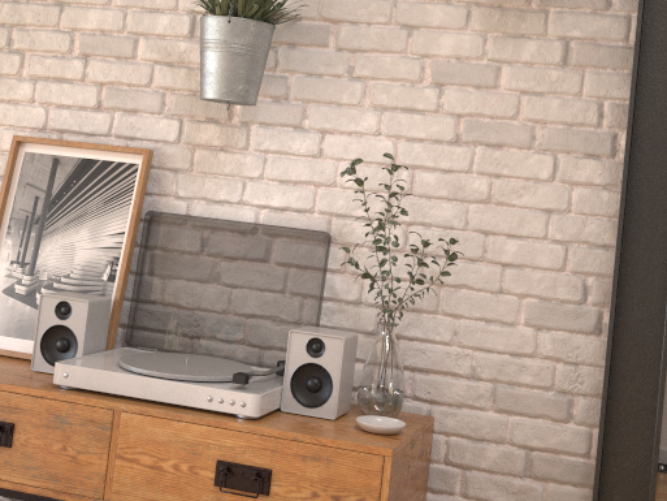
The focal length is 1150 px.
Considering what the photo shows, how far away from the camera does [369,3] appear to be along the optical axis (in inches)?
115

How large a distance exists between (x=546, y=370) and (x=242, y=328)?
776 mm

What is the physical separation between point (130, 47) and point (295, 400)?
1087 millimetres

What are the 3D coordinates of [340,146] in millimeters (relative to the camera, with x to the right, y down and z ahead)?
(17, -267, 2957)

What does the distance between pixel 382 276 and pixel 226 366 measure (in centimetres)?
44

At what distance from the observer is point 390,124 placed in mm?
2917

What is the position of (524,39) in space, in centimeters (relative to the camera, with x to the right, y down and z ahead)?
(48, -52, 281)

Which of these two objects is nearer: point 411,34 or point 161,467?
point 161,467

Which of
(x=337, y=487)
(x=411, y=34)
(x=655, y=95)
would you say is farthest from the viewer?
(x=411, y=34)

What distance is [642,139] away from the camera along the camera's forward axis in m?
2.70

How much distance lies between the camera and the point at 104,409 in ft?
8.69

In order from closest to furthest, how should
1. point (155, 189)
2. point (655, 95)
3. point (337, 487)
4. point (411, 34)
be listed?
1. point (337, 487)
2. point (655, 95)
3. point (411, 34)
4. point (155, 189)

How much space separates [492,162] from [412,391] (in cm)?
60

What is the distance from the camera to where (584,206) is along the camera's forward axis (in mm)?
2782

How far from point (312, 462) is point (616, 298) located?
0.80m

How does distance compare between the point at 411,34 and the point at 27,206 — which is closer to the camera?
the point at 411,34

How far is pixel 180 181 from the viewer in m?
3.09

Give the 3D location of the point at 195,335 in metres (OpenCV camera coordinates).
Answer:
(-0.36, 0.21, 3.04)

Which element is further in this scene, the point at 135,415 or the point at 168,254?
the point at 168,254

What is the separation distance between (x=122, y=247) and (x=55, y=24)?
68 cm

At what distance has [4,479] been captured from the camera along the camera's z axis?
2723 mm

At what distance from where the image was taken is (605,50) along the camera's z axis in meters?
2.76

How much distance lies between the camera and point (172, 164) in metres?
3.09
